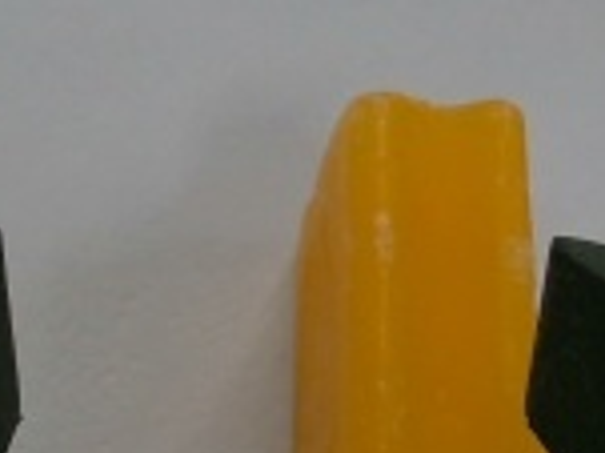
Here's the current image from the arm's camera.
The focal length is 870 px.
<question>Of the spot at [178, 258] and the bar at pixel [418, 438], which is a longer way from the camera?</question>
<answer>spot at [178, 258]</answer>
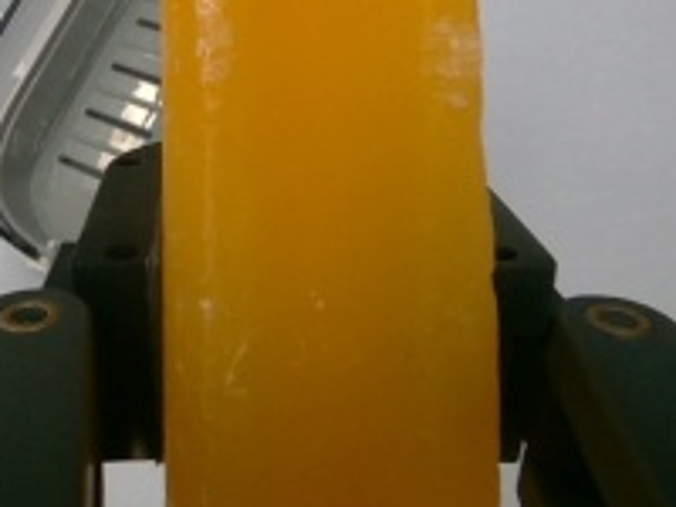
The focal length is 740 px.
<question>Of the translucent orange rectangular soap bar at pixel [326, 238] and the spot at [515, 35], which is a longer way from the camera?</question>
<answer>spot at [515, 35]</answer>
